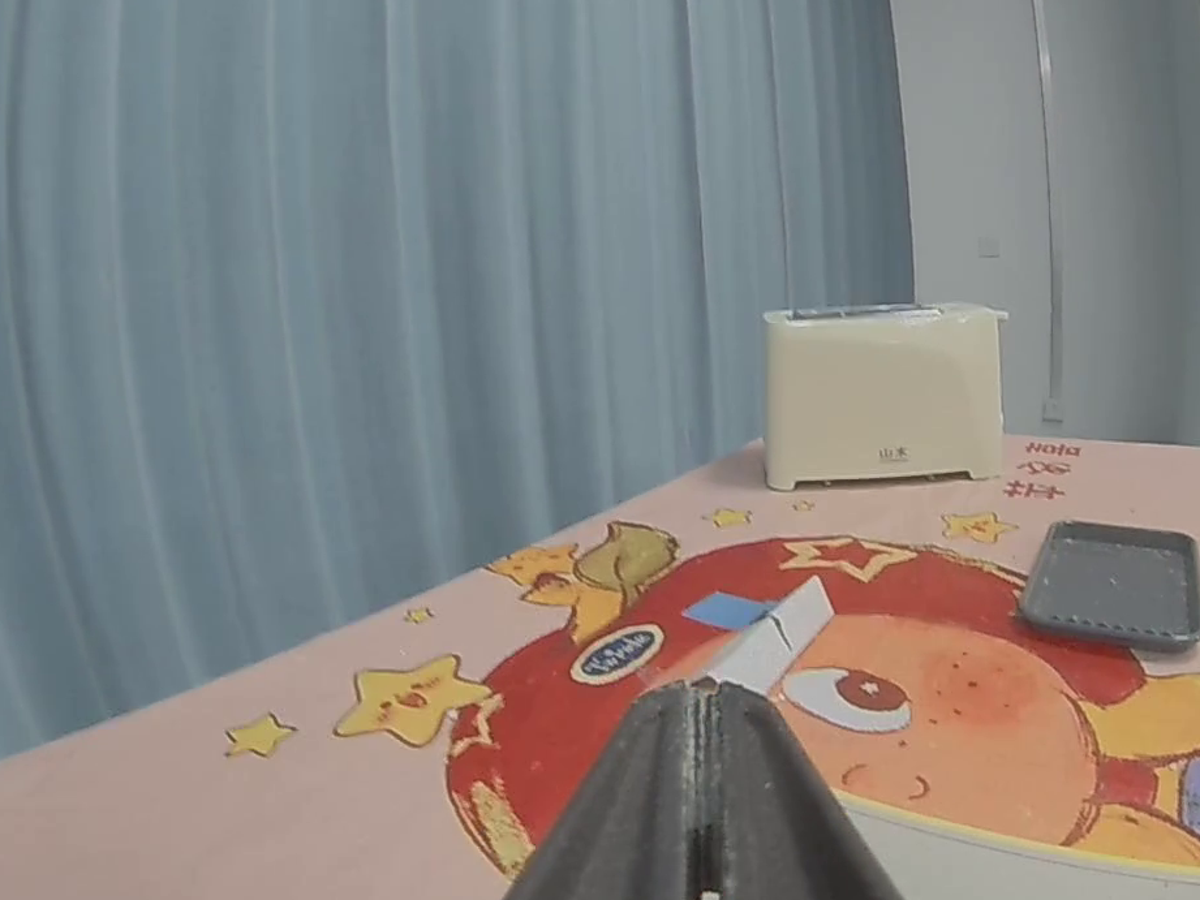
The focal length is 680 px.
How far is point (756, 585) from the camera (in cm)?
44.1
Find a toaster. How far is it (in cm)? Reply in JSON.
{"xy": [877, 392], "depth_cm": 60.1}
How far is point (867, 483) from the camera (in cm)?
61.8
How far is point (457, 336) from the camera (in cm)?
107.7
